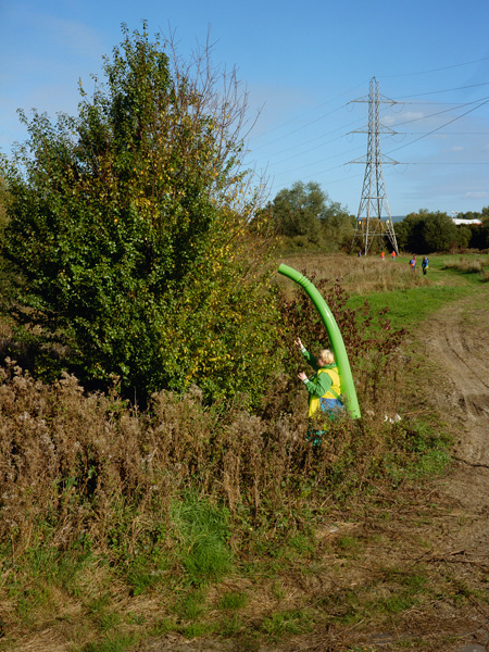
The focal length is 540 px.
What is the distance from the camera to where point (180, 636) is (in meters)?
3.86

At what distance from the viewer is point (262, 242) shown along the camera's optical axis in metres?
9.32

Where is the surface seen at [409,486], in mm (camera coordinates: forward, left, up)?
(6125, -1859, -1810)

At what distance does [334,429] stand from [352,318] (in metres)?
3.23

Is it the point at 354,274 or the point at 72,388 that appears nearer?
the point at 72,388

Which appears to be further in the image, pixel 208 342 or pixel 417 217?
pixel 417 217

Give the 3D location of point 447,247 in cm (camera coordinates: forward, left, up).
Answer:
(5509, -2058, 800)

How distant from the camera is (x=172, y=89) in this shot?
28.7 feet

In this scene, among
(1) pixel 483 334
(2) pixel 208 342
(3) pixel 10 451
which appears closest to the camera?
(3) pixel 10 451

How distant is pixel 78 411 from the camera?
5375 millimetres

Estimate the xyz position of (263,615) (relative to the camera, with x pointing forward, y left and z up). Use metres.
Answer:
(4.10, -0.14, -2.19)

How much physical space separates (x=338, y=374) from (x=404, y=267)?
2471cm

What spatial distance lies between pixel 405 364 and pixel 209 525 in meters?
6.35

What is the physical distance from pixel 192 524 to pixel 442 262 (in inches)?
1470

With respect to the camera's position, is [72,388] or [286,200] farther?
[286,200]

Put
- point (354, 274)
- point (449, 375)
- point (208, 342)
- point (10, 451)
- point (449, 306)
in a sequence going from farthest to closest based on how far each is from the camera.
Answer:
point (354, 274) → point (449, 306) → point (449, 375) → point (208, 342) → point (10, 451)

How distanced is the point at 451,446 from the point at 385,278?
738 inches

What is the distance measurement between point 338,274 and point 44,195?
58.1 ft

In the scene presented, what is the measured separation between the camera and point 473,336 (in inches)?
571

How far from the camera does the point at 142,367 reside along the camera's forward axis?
6.66 metres

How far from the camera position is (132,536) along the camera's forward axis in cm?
461

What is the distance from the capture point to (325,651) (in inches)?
145

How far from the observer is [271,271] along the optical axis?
27.0ft
